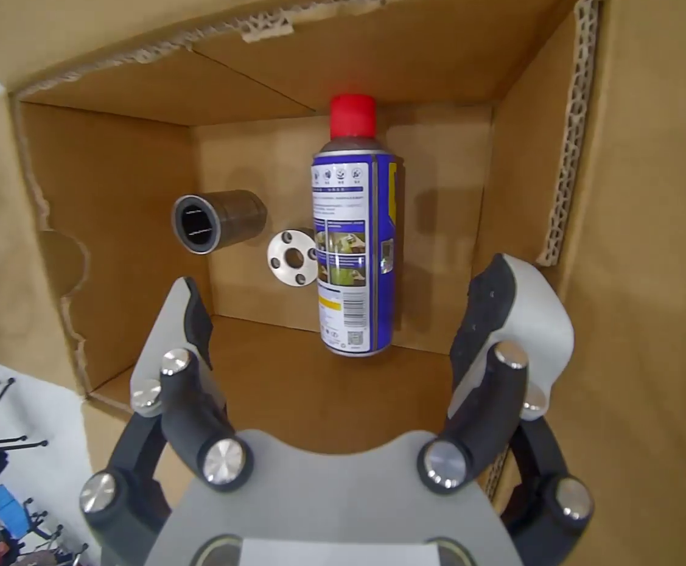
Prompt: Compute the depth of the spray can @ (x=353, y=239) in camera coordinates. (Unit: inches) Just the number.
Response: 7.9

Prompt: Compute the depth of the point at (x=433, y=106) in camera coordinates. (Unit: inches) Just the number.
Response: 8.1

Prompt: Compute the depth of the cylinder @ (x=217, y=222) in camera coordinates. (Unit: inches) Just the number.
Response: 9.0

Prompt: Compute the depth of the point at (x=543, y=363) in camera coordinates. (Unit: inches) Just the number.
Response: 2.9

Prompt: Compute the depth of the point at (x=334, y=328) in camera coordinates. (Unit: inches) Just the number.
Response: 9.1

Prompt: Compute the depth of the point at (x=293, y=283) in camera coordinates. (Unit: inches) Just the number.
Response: 11.1

